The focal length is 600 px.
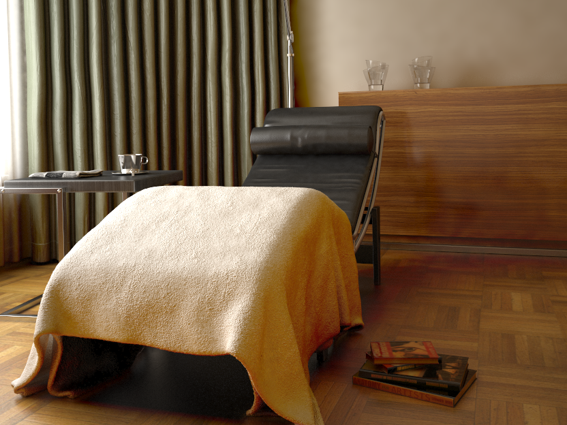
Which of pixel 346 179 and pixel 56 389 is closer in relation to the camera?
pixel 56 389

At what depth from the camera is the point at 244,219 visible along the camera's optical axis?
164cm

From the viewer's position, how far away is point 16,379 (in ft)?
5.74

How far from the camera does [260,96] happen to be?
362cm

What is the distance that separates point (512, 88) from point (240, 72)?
156cm

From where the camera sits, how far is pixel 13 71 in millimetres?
3037

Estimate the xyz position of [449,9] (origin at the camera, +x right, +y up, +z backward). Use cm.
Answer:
(101, 123, -353)

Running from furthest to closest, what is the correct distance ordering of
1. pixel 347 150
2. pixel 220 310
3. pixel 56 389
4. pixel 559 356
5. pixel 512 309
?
1. pixel 347 150
2. pixel 512 309
3. pixel 559 356
4. pixel 56 389
5. pixel 220 310

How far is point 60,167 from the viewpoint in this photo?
3.20 m

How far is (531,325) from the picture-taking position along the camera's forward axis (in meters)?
2.11

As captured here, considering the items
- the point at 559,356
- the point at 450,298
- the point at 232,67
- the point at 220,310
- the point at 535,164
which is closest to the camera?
the point at 220,310

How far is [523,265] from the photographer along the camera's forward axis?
297 cm

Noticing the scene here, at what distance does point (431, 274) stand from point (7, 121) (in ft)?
7.32

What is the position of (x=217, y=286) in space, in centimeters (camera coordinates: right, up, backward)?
(-15, -17, -144)

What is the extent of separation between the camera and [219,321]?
1413mm

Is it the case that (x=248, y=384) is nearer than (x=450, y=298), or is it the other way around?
(x=248, y=384)

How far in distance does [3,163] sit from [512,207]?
264 centimetres

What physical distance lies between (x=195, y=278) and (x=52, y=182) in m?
1.03

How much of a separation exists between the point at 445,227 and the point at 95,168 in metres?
1.92

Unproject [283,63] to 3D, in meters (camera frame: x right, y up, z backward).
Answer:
(0.00, 0.93, -3.68)

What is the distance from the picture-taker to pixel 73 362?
1706 millimetres

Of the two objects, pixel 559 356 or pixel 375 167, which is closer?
pixel 559 356

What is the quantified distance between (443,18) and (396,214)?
125 centimetres
